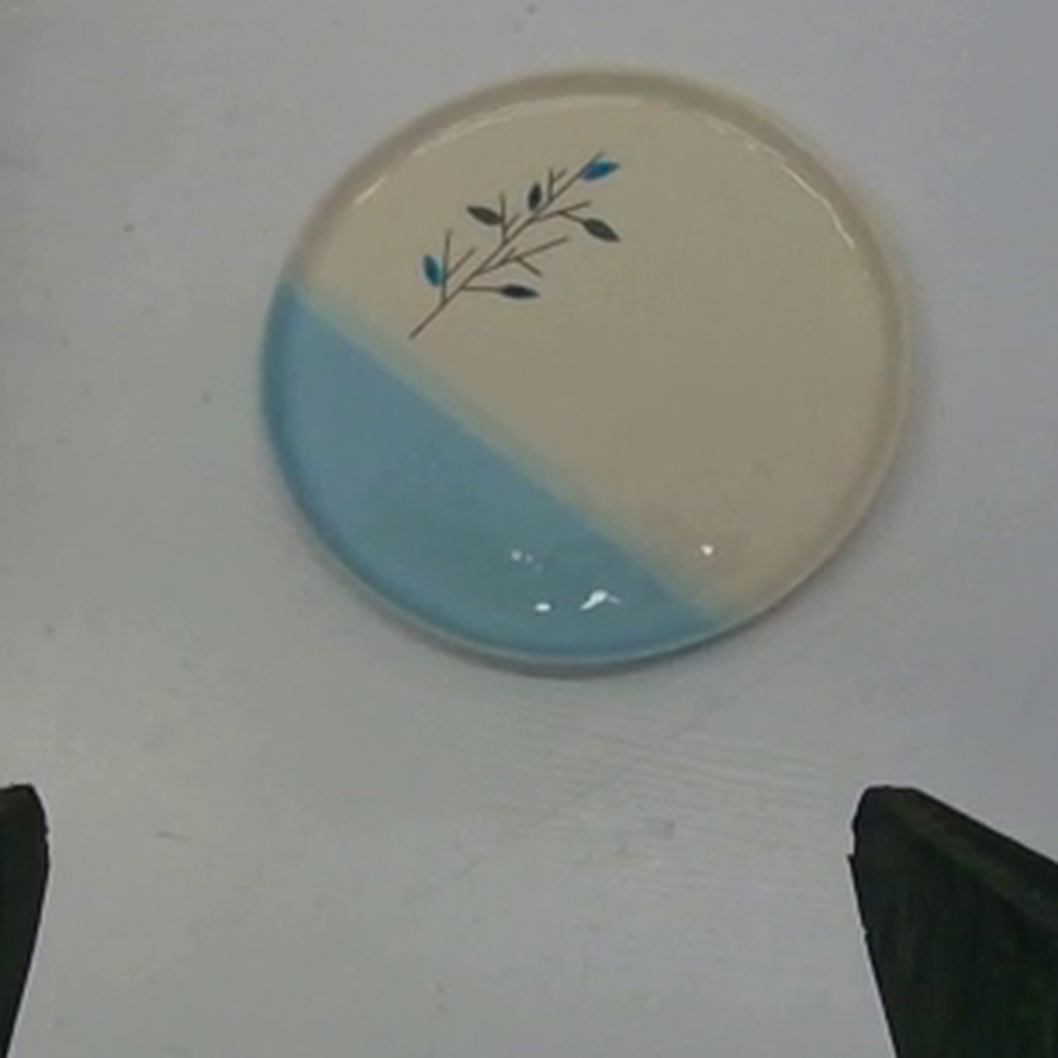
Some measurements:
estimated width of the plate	203 millimeters
